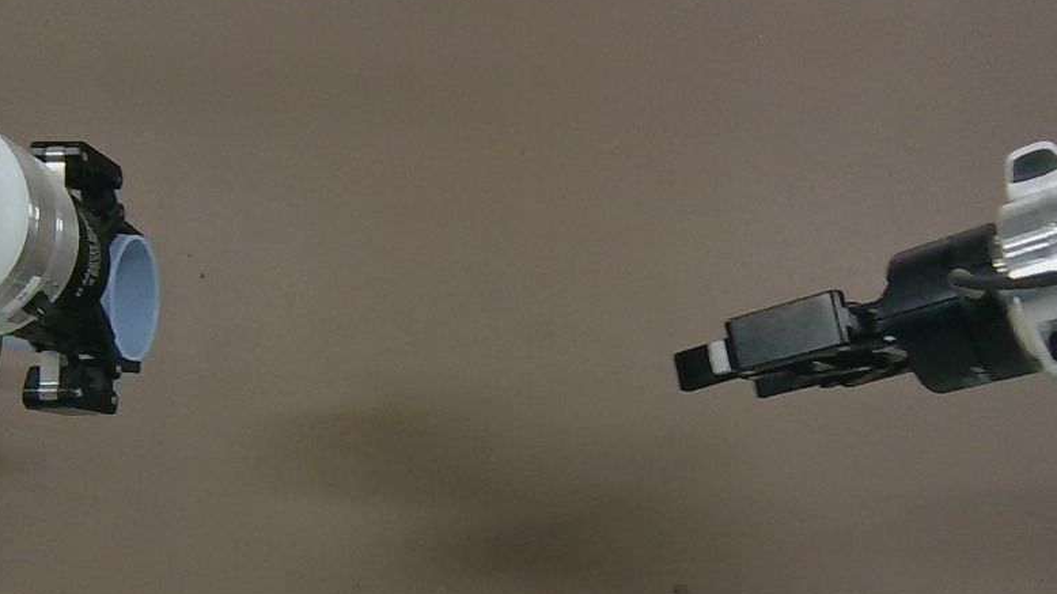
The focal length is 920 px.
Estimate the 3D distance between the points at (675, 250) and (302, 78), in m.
0.390
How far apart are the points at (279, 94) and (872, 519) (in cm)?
68.0
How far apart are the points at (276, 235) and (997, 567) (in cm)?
73.2
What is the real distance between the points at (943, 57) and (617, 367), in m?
0.433
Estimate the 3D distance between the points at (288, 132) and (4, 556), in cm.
46.5
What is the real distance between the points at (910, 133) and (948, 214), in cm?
8.4
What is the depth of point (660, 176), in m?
0.875
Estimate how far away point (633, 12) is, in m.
0.883
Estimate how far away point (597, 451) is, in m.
0.846
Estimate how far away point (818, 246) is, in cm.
86.7
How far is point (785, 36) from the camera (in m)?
0.882
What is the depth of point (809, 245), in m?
0.865
